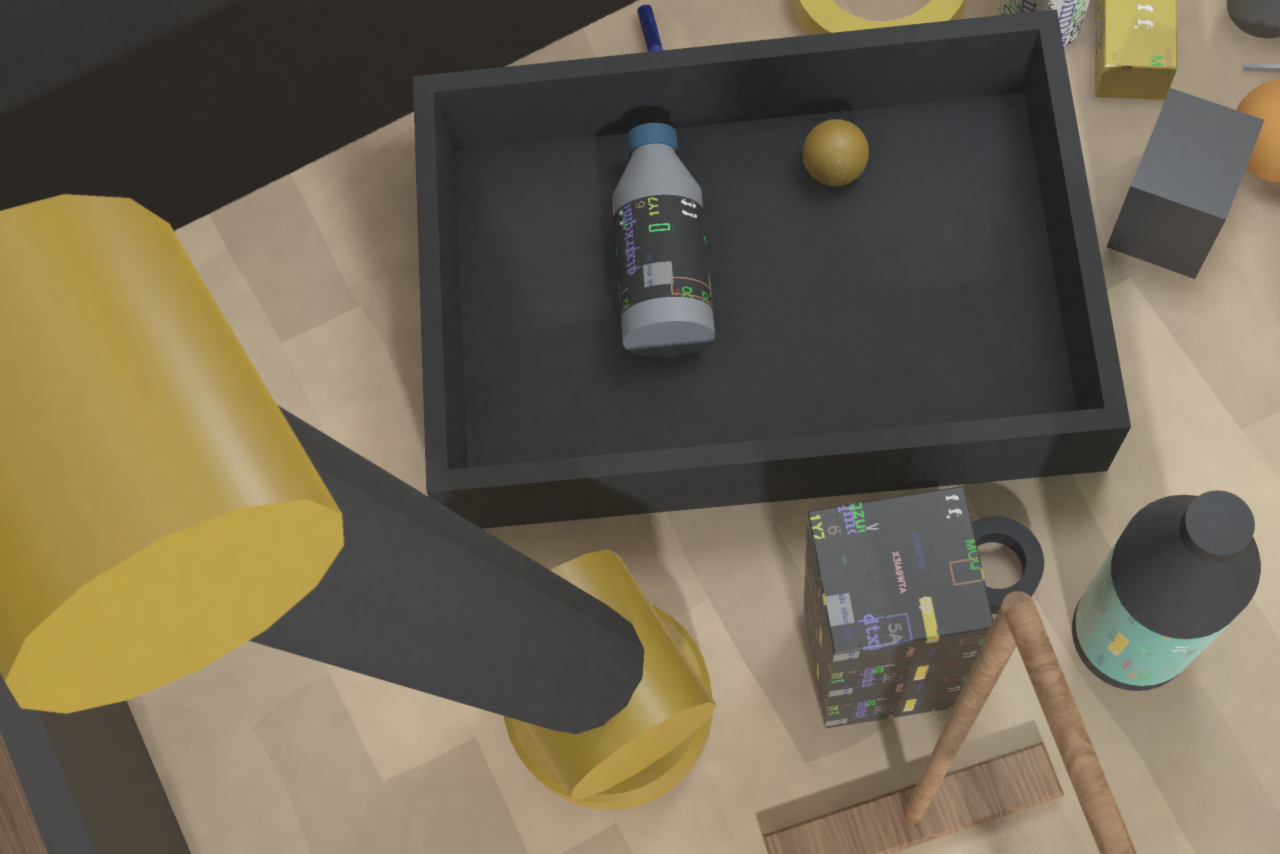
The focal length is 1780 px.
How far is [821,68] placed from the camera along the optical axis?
1058 mm

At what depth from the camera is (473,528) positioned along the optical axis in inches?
25.34

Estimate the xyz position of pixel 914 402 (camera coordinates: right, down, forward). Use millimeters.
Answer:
(160, -14, 1040)

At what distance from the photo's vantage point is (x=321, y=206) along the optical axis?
1117 mm

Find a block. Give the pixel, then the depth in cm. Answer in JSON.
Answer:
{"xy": [1185, 183], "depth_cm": 99.0}

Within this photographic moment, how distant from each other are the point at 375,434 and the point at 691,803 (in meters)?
0.29

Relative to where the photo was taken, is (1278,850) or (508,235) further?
(508,235)

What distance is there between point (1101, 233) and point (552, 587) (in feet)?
1.63

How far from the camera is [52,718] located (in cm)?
86.4

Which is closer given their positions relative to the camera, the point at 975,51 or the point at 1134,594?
the point at 1134,594

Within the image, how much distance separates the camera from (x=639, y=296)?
1021 millimetres

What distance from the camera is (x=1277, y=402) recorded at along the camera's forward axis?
3.366 ft

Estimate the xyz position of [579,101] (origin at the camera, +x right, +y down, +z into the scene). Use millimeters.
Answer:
(-36, -196, 1074)

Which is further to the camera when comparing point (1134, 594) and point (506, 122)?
point (506, 122)

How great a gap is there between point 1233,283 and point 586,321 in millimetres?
384

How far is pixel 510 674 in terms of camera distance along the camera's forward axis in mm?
692

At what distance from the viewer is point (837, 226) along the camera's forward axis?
1.08 metres

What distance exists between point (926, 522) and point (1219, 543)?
0.422ft
